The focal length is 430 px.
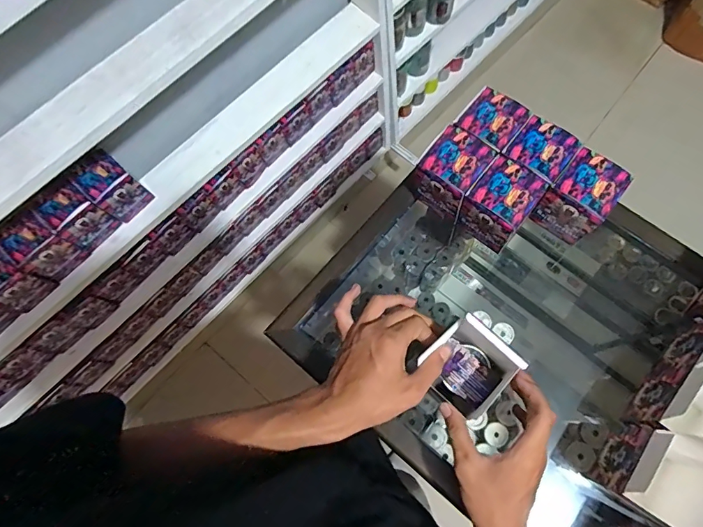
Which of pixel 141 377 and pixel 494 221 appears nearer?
pixel 494 221

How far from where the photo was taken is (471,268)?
1.135 metres

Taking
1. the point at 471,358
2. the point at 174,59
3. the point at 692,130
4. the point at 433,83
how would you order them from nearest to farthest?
the point at 471,358 → the point at 174,59 → the point at 433,83 → the point at 692,130

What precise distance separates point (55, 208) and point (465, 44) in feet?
3.664

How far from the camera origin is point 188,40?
2.088 feet

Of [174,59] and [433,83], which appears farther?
[433,83]

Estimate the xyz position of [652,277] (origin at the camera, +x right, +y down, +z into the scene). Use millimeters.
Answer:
(744, 35, 1003)

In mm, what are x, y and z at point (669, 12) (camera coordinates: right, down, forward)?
(1286, -1015, 1634)

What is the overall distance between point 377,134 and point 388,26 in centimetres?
37.1

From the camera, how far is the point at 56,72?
637 millimetres

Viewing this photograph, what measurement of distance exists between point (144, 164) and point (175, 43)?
0.883 ft

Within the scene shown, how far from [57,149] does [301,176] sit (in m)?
0.570

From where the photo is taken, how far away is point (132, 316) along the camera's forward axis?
0.999 meters

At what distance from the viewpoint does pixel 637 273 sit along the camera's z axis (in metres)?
1.023

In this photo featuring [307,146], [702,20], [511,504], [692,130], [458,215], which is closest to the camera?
[511,504]

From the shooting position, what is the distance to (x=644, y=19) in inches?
62.46

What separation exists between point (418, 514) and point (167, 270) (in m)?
0.722

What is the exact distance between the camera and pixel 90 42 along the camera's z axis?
0.637 metres

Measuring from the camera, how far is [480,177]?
1.653 ft

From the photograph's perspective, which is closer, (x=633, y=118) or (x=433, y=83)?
(x=433, y=83)

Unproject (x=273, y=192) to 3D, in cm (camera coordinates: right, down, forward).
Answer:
(-18.7, -17.2, 107.1)

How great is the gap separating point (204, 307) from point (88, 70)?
67.9 cm

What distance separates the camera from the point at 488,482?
1.260 ft
